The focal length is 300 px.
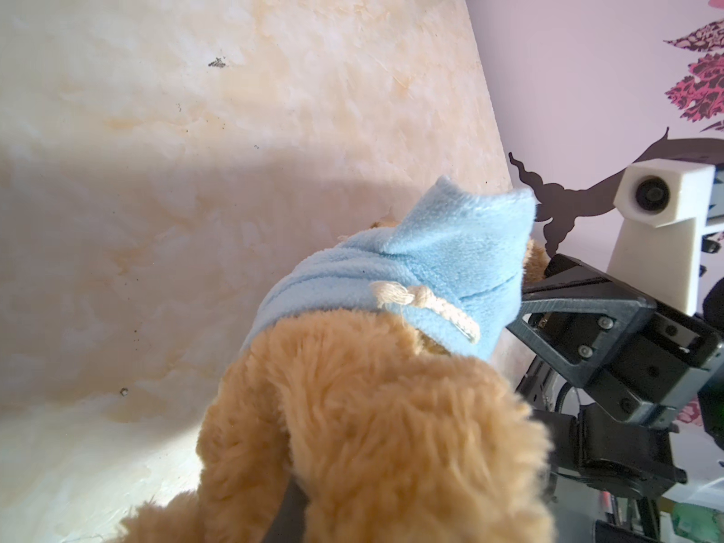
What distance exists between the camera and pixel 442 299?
0.384ft

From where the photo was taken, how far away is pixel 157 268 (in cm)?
16.3

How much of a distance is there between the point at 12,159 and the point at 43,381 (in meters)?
0.096

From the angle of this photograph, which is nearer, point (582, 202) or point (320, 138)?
point (320, 138)

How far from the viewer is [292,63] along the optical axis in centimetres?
25.6

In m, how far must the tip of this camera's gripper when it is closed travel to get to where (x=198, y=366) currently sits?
0.118

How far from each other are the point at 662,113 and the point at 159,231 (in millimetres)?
743

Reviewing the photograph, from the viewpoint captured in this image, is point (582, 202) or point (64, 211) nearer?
point (64, 211)

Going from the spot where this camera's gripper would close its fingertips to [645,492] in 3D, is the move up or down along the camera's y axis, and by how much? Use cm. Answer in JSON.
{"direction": "down", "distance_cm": 17.1}

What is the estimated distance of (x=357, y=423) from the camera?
7.1 centimetres

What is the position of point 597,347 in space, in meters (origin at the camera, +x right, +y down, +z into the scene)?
(0.145, 0.043, 0.202)

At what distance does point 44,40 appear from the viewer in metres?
0.138

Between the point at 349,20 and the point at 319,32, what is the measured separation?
6.0 cm

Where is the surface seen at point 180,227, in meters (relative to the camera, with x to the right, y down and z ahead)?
(-0.110, -0.025, 0.175)

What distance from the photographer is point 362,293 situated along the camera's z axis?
104mm

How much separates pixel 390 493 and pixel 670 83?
739mm

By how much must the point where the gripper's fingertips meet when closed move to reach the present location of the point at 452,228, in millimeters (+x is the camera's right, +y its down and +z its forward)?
(41, -62, 19)

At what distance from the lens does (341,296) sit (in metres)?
0.103

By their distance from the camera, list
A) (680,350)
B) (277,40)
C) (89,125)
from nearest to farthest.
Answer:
(89,125) < (680,350) < (277,40)

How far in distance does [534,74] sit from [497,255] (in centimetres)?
67.5

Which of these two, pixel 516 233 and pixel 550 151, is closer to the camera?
pixel 516 233

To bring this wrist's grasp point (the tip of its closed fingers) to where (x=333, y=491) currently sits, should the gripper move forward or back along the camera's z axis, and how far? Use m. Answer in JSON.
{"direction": "back", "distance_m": 0.032}

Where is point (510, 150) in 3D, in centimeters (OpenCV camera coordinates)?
(32.0, -24.7, 67.9)

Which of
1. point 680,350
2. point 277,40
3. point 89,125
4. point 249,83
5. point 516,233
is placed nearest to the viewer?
point 516,233

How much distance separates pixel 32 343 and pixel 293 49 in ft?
0.877

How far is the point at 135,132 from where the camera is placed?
0.163m

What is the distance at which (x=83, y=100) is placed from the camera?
147 millimetres
